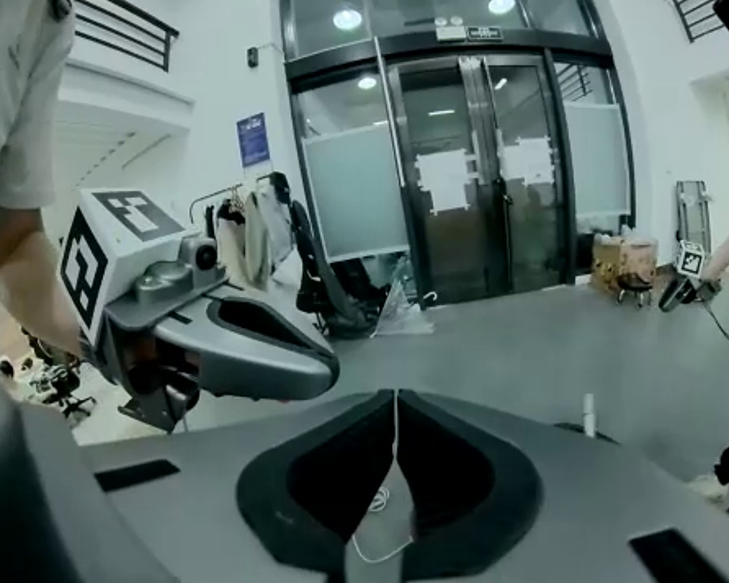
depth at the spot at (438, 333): 2.0 m
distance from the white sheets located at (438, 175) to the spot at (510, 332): 1.5 m
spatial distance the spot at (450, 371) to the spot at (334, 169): 2.1 m
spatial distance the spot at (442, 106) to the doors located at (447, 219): 1.1 m
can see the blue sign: yes
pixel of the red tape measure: no red tape measure visible
